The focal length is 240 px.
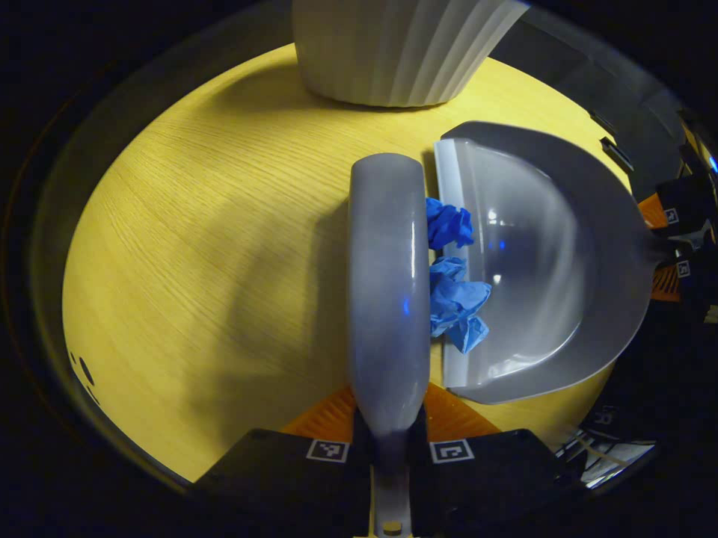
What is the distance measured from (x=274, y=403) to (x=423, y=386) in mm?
117

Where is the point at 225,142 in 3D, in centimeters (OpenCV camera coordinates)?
(-13.4, -13.6, 17.3)

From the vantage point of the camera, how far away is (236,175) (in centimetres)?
16.8

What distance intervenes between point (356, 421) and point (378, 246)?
0.094m

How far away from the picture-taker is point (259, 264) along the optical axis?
158mm

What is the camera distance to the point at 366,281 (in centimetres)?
10.5

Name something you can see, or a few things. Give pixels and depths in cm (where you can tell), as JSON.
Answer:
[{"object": "small grey broom", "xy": [389, 283], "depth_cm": 10.4}, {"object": "yellow wooden table", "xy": [212, 254], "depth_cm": 15.6}, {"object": "dustpan", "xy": [549, 261]}, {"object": "white ribbed garbage bin", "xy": [400, 48]}]

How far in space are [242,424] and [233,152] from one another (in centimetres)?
26.0

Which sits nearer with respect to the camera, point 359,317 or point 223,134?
point 359,317

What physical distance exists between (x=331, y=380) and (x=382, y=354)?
0.069 meters

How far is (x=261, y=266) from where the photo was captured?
15.7 cm

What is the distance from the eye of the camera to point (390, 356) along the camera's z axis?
0.097m

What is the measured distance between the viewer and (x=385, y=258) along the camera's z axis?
106 millimetres

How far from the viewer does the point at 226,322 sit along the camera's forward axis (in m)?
0.149

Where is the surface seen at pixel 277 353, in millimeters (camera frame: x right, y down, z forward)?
(-58, 64, 149)

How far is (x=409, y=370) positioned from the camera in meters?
0.095

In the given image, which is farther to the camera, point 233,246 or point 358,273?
point 233,246
